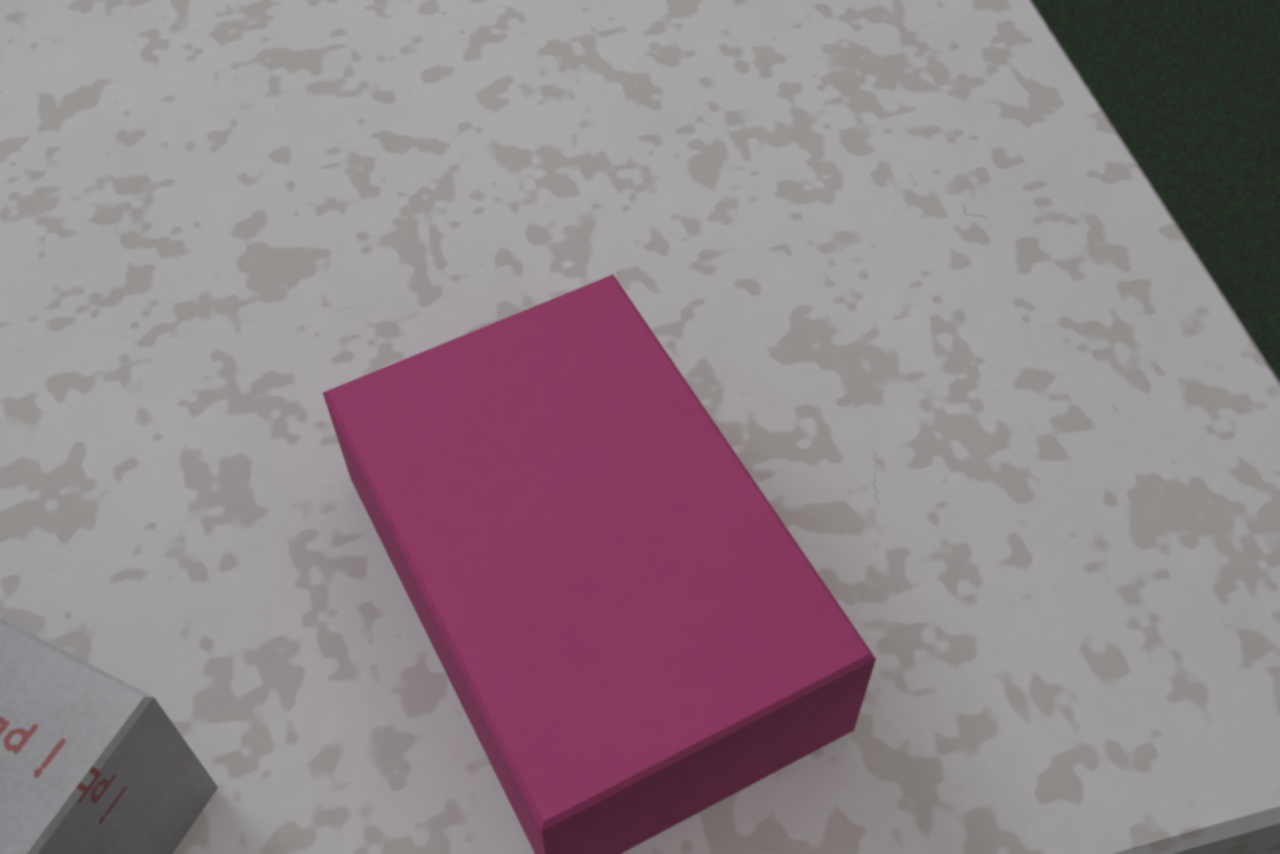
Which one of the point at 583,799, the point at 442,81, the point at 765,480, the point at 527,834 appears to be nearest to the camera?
the point at 583,799

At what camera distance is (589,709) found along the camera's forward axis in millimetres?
197

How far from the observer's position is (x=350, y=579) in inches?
9.46

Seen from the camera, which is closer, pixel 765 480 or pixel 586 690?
pixel 586 690

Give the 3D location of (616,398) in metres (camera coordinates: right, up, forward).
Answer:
(-0.004, 0.005, 0.227)

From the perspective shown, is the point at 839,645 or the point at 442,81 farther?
the point at 442,81

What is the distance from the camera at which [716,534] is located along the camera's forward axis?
212 mm

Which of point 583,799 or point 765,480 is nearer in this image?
point 583,799

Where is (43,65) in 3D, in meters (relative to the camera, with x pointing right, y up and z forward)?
(-0.133, 0.080, 0.314)

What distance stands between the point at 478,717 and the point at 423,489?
0.036 m

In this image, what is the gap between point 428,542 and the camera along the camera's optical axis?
0.212m

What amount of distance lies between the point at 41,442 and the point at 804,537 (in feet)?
0.456

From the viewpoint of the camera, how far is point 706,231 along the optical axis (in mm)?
285

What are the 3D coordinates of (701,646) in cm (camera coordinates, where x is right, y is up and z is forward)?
(0.9, -3.1, 20.2)

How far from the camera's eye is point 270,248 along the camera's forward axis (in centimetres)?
28.3

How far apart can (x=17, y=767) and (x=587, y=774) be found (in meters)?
0.075

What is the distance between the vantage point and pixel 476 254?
0.924 feet

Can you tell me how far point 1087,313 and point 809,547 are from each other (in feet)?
0.252

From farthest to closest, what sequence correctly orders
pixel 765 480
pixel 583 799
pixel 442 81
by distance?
1. pixel 442 81
2. pixel 765 480
3. pixel 583 799

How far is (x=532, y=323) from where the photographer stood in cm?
23.6

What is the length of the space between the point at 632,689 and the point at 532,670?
0.014 metres

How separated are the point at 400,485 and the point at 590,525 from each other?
3.0 centimetres

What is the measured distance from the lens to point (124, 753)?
18.9 centimetres
